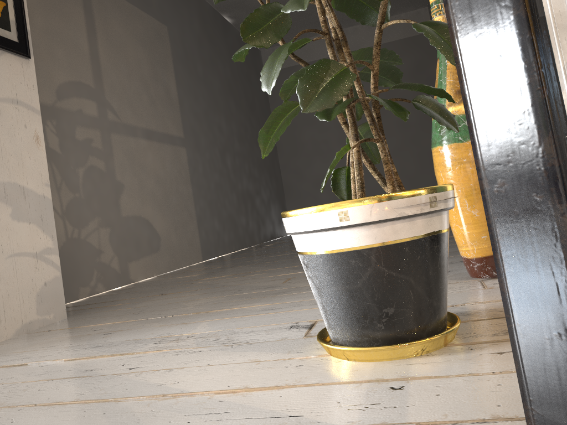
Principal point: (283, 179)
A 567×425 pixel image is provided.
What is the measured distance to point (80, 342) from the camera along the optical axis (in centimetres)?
155

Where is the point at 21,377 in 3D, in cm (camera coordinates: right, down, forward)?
(-65, 49, 122)

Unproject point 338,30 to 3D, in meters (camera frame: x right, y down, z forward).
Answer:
(0.11, -0.30, 1.00)

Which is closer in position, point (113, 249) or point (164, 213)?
point (113, 249)

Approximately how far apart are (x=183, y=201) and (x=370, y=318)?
3645mm

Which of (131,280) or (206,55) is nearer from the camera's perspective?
(131,280)

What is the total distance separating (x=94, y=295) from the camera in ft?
9.84

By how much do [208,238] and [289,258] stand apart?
1606mm

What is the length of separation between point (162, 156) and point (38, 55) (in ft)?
4.66

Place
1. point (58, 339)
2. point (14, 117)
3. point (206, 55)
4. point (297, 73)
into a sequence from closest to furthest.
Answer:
point (297, 73)
point (58, 339)
point (14, 117)
point (206, 55)

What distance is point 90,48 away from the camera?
345cm

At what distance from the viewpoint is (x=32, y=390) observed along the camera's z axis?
3.52 ft

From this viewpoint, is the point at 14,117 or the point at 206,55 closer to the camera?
the point at 14,117

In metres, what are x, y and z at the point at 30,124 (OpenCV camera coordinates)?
(-1.12, -0.24, 2.16)

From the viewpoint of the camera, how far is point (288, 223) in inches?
38.3

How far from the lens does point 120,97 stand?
371 centimetres

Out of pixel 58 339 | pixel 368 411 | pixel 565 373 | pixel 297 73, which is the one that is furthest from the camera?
pixel 58 339

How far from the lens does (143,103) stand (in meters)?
4.02

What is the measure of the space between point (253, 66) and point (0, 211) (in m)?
5.75

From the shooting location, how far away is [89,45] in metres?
3.44

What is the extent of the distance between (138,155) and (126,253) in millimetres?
805

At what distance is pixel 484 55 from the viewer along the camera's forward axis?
1.52 feet

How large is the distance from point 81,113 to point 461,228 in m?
2.62
